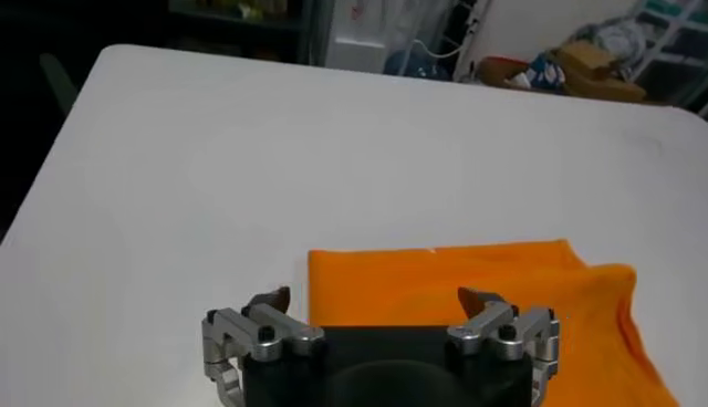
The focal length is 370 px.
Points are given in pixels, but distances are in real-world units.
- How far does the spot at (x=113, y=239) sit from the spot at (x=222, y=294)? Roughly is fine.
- 10 cm or so.
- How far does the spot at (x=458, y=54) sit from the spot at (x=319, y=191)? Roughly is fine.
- 174 cm or so.
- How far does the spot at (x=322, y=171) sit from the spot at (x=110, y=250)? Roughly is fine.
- 20 cm or so.
